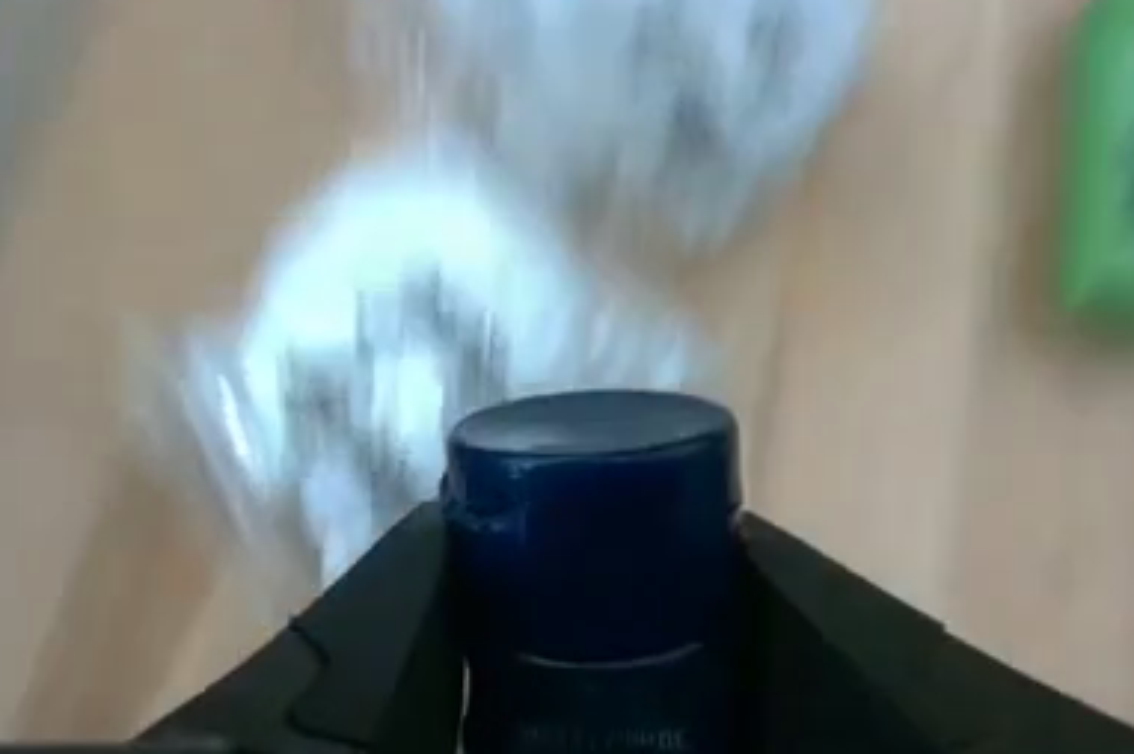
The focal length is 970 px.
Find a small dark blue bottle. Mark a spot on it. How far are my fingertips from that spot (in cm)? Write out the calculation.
Where the fingertips would meet: pixel (587, 549), depth: about 11.0 cm
Small dark blue bottle: pixel (589, 699), depth: about 8.6 cm
Forward = object depth - fingertip depth = 8.6 - 11.0 = -2.4 cm
Right of the fingertips: about -0.2 cm
Down from the fingertips: about 0.9 cm
Straight-line distance = sqrt(forward^2 + right^2 + down^2) = sqrt((-2.4)^2 + (-0.2)^2 + 0.9^2) = 2.6 cm
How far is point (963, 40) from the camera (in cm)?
24.5
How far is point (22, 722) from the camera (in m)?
0.187
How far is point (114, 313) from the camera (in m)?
0.209
